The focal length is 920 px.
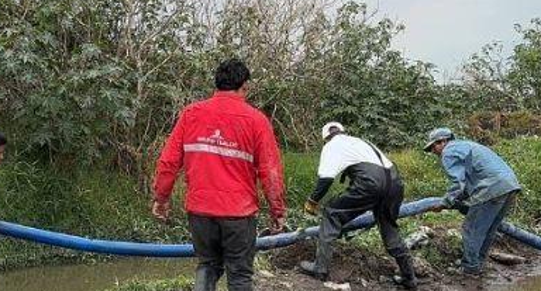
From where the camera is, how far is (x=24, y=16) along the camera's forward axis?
1104cm

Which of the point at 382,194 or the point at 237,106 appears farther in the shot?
the point at 382,194

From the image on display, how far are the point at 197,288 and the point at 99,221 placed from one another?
542 cm

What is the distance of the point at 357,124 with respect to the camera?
1642 centimetres

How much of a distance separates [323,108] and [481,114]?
4.61m

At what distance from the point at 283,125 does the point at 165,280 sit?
763cm

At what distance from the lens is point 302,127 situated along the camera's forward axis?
15789mm

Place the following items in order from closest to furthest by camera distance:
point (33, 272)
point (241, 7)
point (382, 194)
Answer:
point (382, 194)
point (33, 272)
point (241, 7)

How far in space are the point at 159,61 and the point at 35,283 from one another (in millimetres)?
3669

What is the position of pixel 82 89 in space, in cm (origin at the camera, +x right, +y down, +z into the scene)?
(-222, -67, 1084)

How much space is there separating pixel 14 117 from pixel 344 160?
4.54 m

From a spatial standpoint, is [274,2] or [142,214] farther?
[274,2]

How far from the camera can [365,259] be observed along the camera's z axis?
30.1ft

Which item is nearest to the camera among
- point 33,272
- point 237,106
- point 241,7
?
point 237,106

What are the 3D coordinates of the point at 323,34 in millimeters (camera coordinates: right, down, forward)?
(927, -1957, 16219)

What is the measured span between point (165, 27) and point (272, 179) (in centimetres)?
677

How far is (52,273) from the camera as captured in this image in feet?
33.8

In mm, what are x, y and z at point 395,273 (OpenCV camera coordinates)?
(1242, 1279, 9162)

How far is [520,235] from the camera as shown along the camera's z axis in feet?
32.1

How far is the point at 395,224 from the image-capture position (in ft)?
28.2

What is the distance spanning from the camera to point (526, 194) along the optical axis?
1193 centimetres

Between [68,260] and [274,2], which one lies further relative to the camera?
[274,2]

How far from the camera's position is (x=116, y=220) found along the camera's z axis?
11.4 meters
